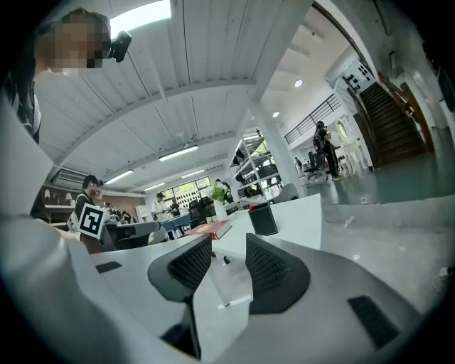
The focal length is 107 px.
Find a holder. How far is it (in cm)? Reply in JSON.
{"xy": [263, 219], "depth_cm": 38.7}
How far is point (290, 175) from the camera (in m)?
1.743
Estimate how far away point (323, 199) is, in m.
1.618
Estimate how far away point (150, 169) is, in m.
3.691
